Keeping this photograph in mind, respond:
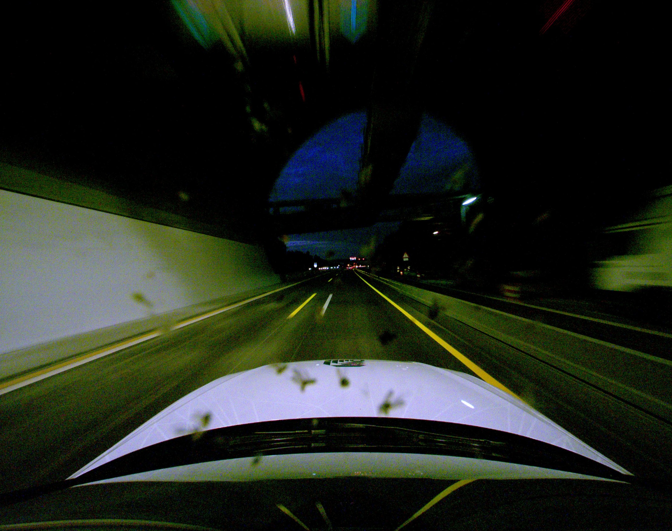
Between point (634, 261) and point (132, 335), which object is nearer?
point (132, 335)

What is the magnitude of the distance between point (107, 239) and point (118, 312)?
1974 mm

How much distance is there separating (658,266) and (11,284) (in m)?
13.5

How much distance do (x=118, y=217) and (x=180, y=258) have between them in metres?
3.10

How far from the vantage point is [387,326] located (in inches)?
243

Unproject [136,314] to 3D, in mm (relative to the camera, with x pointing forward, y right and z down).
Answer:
(7504, -6102, 1472)

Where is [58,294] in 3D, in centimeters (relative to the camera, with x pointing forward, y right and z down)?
(562, -630, 67)

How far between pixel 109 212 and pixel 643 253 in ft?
43.6

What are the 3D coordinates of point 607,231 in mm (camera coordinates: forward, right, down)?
(6691, 7103, -863)

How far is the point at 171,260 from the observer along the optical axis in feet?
30.7

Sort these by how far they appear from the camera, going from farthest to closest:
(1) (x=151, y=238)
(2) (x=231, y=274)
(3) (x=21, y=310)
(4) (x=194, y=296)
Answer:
1. (2) (x=231, y=274)
2. (4) (x=194, y=296)
3. (1) (x=151, y=238)
4. (3) (x=21, y=310)

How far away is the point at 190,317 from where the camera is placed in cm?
766

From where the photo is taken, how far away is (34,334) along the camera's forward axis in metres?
5.04

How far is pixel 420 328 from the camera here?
602 centimetres

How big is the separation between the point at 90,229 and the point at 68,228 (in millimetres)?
477

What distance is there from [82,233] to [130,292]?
6.90 ft

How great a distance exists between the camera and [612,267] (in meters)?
6.64

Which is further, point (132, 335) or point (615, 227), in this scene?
point (615, 227)

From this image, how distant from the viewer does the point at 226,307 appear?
31.7ft

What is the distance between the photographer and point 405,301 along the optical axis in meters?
10.2

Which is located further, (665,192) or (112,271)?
(112,271)

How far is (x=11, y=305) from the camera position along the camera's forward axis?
481 cm

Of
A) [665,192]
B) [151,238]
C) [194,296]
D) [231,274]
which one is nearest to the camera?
[665,192]
